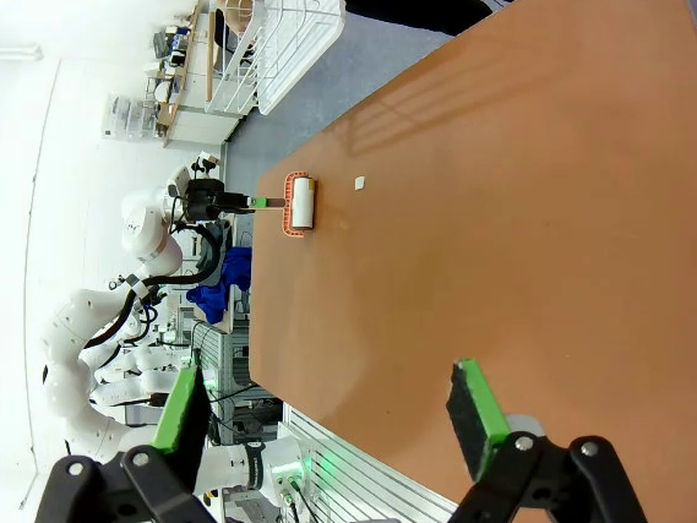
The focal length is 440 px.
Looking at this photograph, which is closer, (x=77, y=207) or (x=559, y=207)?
(x=559, y=207)

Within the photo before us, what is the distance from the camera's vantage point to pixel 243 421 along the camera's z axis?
2.157 m

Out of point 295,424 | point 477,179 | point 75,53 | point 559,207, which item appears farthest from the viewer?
point 75,53

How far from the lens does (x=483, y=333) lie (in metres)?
0.503

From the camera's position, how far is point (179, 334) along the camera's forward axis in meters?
3.009

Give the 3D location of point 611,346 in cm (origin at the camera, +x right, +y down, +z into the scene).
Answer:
(23.8, 7.5, 34.6)

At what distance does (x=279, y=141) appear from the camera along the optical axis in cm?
333.9

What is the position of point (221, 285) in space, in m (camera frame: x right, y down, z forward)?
(-0.561, 0.108, 1.900)

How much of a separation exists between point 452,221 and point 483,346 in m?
0.167

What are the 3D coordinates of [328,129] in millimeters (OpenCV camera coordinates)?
(-43, -297, 966)

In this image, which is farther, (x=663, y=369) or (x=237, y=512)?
(x=237, y=512)

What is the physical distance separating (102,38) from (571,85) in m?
4.110

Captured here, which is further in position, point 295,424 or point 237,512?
point 237,512

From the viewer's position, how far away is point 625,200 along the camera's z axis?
34.2 centimetres

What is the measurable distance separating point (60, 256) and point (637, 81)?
13.059ft

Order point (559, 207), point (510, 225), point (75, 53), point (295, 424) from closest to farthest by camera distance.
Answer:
point (559, 207) < point (510, 225) < point (295, 424) < point (75, 53)

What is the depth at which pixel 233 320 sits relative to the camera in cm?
186.9

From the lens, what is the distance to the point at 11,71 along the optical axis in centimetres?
298.1

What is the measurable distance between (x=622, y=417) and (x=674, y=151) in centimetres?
23.4

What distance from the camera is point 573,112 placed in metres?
0.392

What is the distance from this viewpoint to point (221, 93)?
3390mm

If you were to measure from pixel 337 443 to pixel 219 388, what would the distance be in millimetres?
1141

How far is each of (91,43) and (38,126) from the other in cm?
88.9
